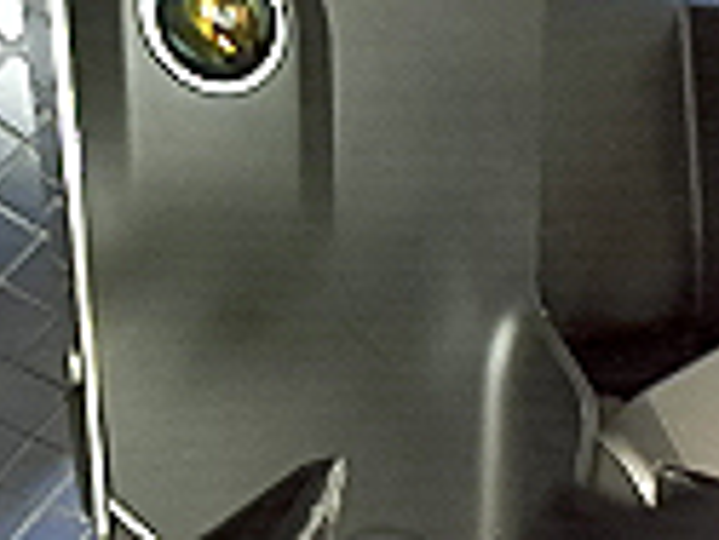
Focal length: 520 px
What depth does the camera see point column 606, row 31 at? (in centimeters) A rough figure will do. The depth is 35 cm.
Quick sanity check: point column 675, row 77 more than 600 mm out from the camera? no
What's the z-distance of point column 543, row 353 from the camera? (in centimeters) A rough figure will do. Depth: 27 cm.
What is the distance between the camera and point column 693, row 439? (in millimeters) Roughly 225 mm from the viewpoint.
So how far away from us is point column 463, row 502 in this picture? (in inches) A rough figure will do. I'd estimate 11 in.
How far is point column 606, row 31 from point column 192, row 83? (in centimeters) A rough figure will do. That's roughly 29 cm.
